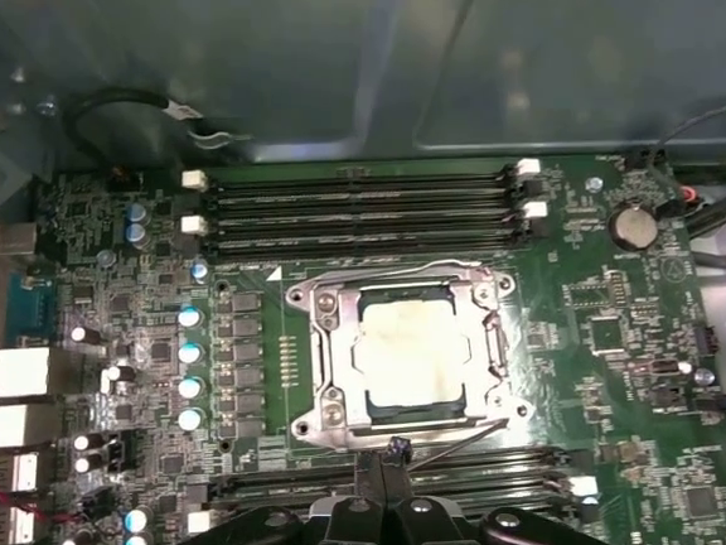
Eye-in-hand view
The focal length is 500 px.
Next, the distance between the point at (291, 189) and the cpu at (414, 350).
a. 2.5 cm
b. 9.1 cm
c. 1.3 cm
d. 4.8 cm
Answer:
b
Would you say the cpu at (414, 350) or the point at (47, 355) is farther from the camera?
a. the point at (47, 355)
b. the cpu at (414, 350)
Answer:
b
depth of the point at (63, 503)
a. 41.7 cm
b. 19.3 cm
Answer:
b
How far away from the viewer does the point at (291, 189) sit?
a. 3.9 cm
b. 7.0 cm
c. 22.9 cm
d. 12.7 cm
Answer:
c
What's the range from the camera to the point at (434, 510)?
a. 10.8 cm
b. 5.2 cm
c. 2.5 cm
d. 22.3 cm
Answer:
a
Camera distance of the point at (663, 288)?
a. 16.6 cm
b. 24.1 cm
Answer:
b
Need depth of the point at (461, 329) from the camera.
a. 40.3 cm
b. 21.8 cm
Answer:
b
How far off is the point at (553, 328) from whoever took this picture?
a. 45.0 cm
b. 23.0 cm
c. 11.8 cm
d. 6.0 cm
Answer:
b
